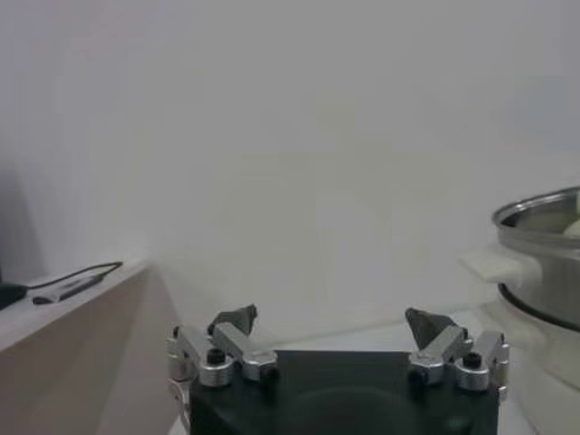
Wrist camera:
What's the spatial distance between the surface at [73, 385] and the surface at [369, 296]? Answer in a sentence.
The direct distance between the surface at [73, 385] and the surface at [369, 296] works out to 0.606 m.
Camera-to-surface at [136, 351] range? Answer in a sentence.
Relative to the camera, the surface at [136, 351] sits at a depth of 0.763 m.
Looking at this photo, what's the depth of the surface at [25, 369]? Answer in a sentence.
From the lens, the surface at [25, 369] is about 0.796 m away.
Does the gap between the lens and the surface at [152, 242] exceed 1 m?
no
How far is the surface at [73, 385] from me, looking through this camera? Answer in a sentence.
The depth of the surface at [73, 385] is 0.789 m.
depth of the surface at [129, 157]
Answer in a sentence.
The surface at [129, 157] sits 0.712 m from the camera.
